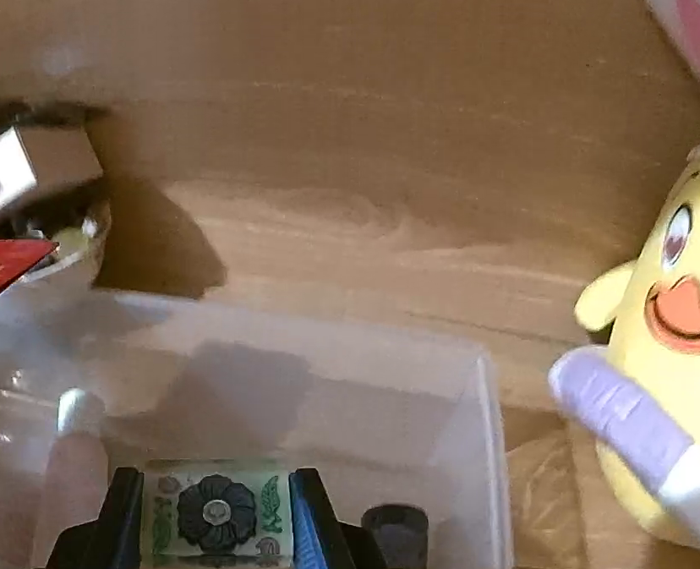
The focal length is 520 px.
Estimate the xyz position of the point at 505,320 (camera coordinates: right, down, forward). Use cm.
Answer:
(9.8, 1.9, 31.7)

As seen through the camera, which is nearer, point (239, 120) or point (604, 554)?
point (604, 554)

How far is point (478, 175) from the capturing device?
27.6cm

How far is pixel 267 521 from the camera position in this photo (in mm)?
103

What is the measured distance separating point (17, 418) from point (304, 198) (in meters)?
0.197

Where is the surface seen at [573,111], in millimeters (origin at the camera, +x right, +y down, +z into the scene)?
(122, -92, 248)

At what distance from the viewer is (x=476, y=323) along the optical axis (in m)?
0.322

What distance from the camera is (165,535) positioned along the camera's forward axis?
0.097 meters

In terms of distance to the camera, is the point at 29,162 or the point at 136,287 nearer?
the point at 29,162

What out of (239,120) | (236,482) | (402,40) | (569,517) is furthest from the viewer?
(239,120)

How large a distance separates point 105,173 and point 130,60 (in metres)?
0.077

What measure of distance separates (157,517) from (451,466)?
0.401 feet

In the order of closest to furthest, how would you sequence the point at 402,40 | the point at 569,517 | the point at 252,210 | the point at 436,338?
the point at 436,338
the point at 569,517
the point at 402,40
the point at 252,210

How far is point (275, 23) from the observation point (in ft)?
0.803

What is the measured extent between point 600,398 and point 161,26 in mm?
274

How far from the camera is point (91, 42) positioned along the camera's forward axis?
25.3cm

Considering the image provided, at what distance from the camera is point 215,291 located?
33.2 centimetres

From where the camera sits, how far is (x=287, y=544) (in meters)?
0.101

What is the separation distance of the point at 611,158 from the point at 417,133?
110 mm

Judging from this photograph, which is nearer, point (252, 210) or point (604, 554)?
point (604, 554)

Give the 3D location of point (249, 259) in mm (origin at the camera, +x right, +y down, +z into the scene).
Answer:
(-62, -15, 320)

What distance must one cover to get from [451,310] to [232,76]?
7.29 inches

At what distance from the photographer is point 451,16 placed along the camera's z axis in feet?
0.766
